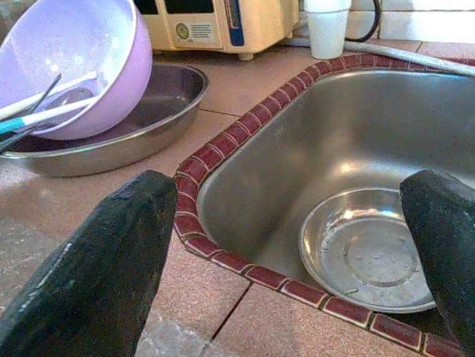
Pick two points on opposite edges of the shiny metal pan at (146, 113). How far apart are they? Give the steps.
Physical size ≈ 14.6 cm
Edge pixels: (41, 174), (207, 78)
Size in pixels = √((207 − 41)² + (174 − 78)²) = 192 px
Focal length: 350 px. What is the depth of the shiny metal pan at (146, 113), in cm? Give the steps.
Depth = focal length × physical size ÷ size in pixels = 350 × 14.6 ÷ 192 = 26.6 cm
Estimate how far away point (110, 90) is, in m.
0.244
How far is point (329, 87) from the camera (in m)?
0.398
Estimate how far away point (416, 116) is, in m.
0.391
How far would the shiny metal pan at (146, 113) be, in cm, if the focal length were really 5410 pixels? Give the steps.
Depth = focal length × physical size ÷ size in pixels = 5410 × 14.6 ÷ 192 = 411.4 cm
